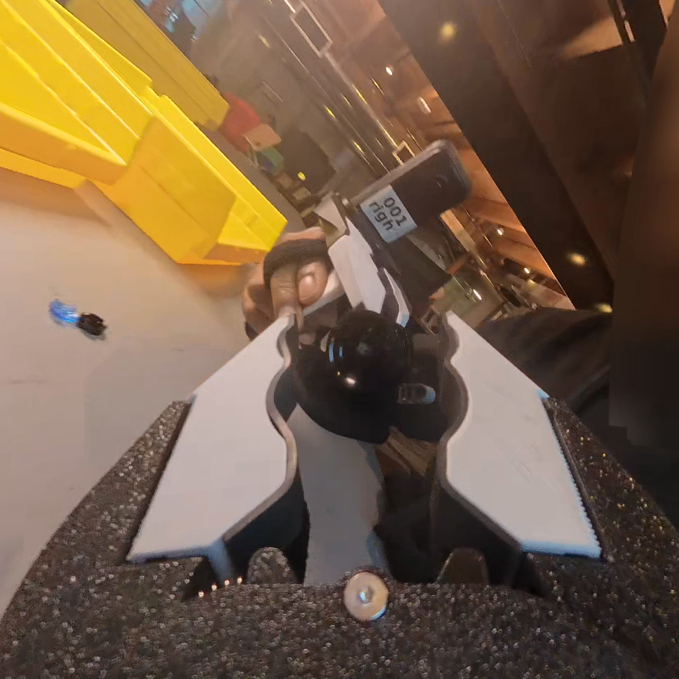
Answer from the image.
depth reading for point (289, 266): 0.24 m
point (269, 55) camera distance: 4.87 m
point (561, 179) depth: 3.73 m
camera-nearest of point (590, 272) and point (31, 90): point (31, 90)
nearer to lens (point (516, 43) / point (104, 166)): point (104, 166)
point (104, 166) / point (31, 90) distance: 0.10 m
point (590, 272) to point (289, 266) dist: 5.33 m
